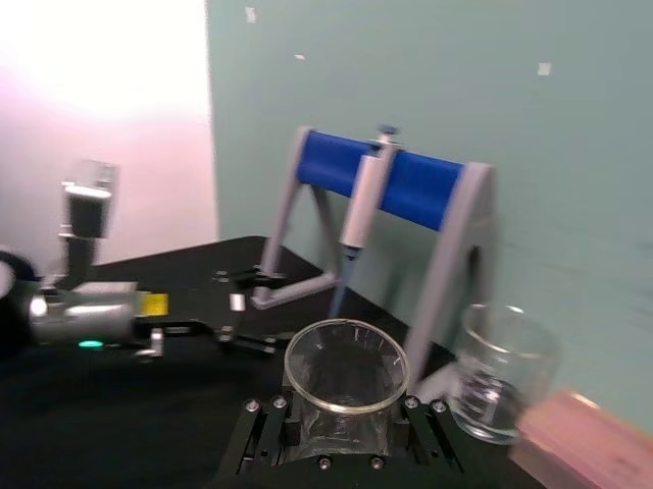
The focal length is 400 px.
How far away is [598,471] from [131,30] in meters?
1.06

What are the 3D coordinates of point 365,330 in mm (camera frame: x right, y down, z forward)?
(18, 37, 172)

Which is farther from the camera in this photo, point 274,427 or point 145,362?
point 145,362

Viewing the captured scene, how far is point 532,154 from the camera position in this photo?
41.5cm

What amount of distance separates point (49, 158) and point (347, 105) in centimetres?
67.4

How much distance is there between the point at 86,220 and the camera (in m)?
0.27

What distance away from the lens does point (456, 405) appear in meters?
0.43

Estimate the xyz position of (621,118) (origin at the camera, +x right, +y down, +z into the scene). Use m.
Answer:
(0.261, -0.111, 0.348)

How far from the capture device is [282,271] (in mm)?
758

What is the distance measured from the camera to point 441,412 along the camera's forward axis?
0.481 feet

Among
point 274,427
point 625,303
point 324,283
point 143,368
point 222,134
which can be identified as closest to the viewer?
point 274,427

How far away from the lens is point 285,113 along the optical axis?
767mm

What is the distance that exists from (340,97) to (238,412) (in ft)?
1.56

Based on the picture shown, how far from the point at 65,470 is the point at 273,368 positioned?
22.6 cm

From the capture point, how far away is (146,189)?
1.01 metres

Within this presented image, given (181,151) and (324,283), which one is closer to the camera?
(324,283)

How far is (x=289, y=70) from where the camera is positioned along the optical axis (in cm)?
73.0

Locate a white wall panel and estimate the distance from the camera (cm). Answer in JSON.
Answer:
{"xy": [102, 92], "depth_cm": 87.4}
